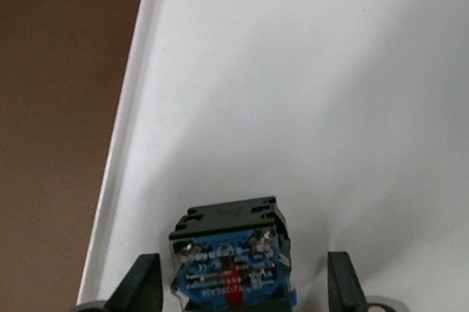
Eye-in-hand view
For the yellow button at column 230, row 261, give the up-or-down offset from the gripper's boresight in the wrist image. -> up: 0.7 inches
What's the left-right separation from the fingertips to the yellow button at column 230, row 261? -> left: 0.1 inches
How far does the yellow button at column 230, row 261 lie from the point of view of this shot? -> 5.3 inches
